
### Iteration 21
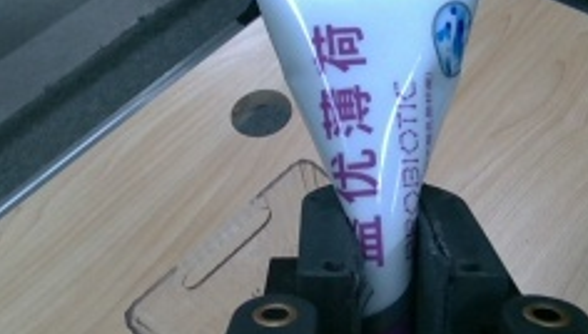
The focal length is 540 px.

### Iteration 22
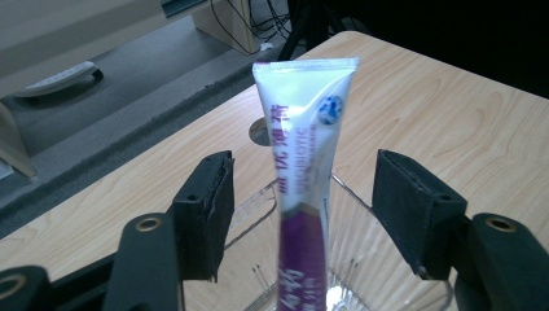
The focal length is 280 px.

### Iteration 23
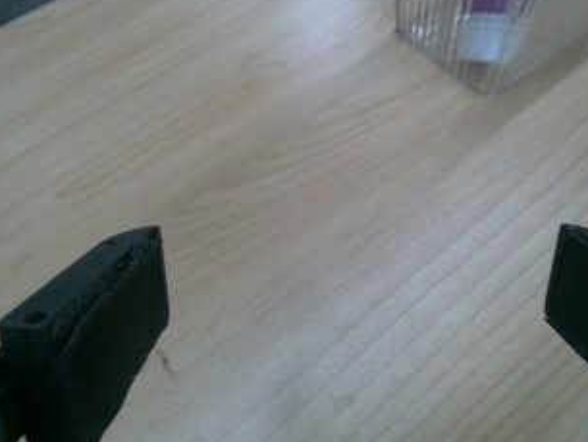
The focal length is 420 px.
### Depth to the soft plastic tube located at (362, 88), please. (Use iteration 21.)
The camera is 8.3 cm from the soft plastic tube located at (362, 88).

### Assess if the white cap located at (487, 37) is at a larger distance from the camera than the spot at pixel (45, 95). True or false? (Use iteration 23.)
false

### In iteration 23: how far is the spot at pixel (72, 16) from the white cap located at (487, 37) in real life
That's roughly 29.6 cm.

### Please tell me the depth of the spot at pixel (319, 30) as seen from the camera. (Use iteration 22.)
131.1 cm from the camera.

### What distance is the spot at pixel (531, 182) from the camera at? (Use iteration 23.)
That's 20.2 cm.

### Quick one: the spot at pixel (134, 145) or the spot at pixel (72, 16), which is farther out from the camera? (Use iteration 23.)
Farther: the spot at pixel (72, 16)

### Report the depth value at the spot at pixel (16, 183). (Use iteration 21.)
The camera is 125.9 cm from the spot at pixel (16, 183).

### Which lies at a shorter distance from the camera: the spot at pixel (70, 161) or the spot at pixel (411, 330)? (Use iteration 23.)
It's the spot at pixel (411, 330).

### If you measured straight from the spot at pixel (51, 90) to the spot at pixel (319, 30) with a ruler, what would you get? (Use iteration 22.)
Around 138.0 cm, point to point.

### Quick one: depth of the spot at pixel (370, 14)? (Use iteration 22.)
Looks like 113.4 cm.

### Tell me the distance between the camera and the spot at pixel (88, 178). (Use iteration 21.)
Estimated at 42.2 cm.

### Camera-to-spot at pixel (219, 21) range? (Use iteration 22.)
Estimated at 155.7 cm.

